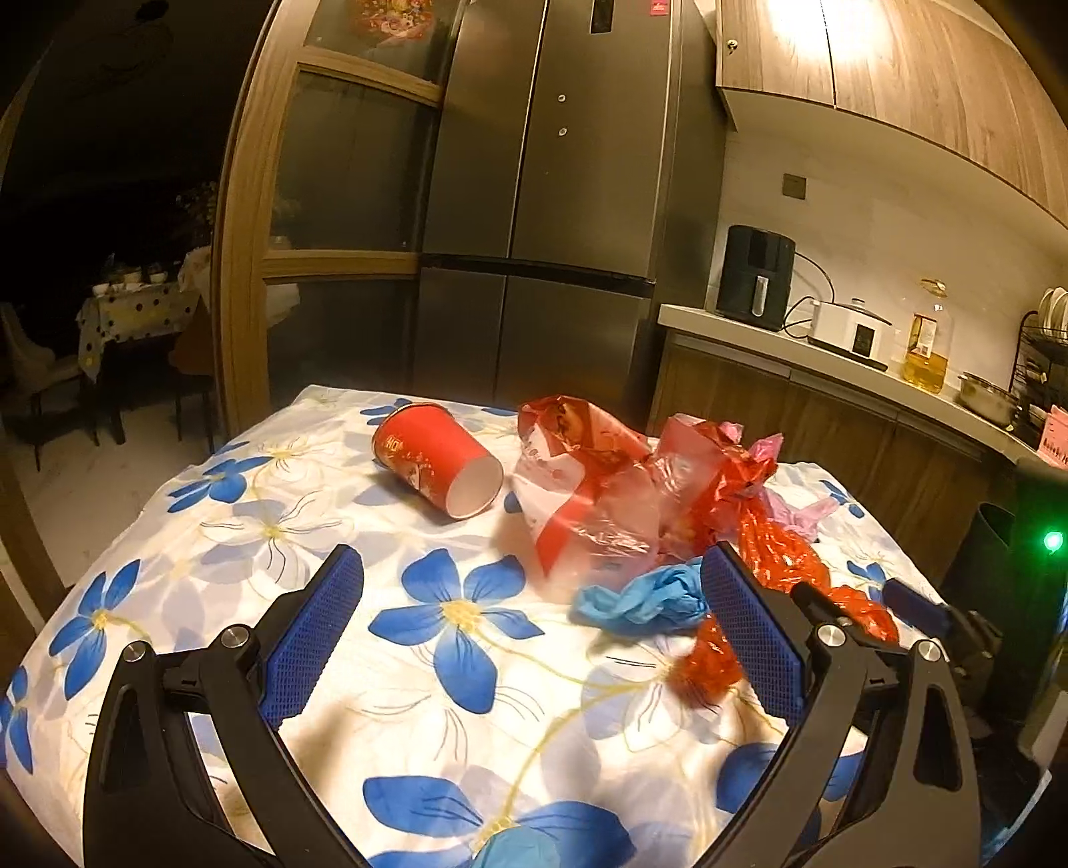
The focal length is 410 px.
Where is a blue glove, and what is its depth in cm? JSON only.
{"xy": [661, 601], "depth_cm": 19.8}
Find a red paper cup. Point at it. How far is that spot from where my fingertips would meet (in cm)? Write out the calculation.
Where the fingertips would meet: at (530, 545), depth ≈ 13.1 cm
Red paper cup: at (420, 441), depth ≈ 28.8 cm
Ahead = object depth − fingertip depth = 28.8 − 13.1 = 15.7 cm
Right of the fingertips ≈ -7.8 cm
Down from the fingertips ≈ -3.2 cm
Total distance = √(ahead² + right² + down²) = √(15.7² + (-7.8)² + (-3.2)²) = 17.8 cm
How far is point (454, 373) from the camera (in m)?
1.179
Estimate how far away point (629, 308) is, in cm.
84.6
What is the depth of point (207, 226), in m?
1.095
